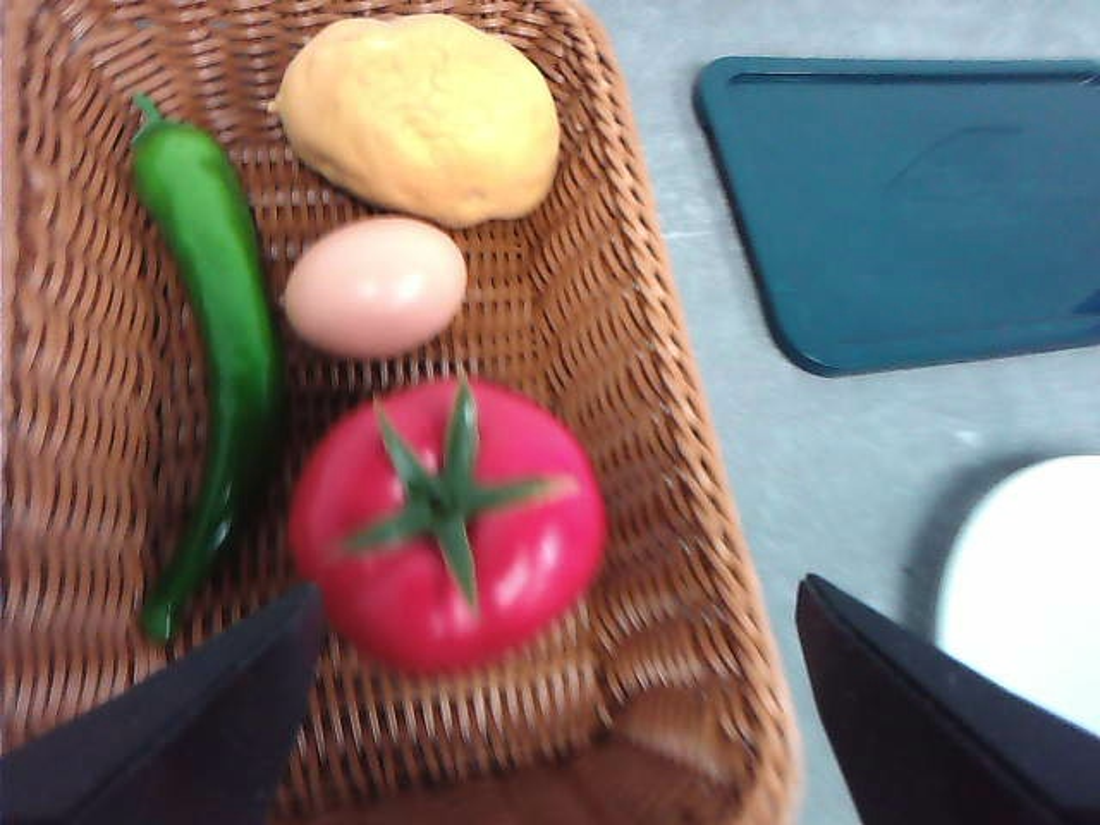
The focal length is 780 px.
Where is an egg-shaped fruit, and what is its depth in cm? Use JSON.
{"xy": [375, 284], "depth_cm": 24.9}
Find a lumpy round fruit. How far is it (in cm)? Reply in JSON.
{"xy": [423, 114], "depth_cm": 25.3}
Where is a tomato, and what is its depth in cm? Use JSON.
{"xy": [447, 521], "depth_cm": 19.2}
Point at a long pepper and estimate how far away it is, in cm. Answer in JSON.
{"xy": [215, 361], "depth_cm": 24.1}
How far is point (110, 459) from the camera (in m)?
0.230
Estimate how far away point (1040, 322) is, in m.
0.357
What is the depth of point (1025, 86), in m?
0.427
